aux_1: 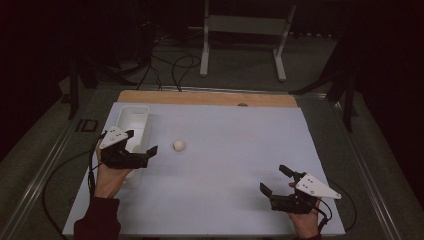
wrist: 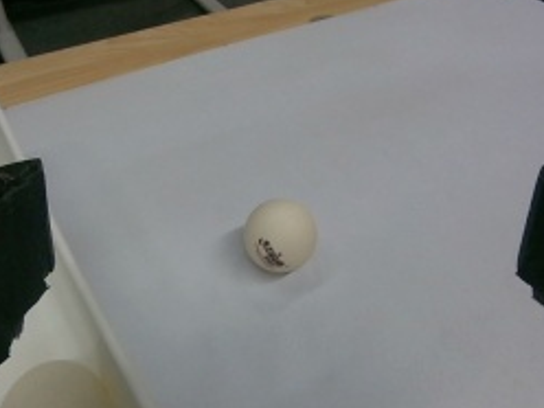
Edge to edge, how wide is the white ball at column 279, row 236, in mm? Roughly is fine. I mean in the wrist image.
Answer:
Somewhere near 40 millimeters.
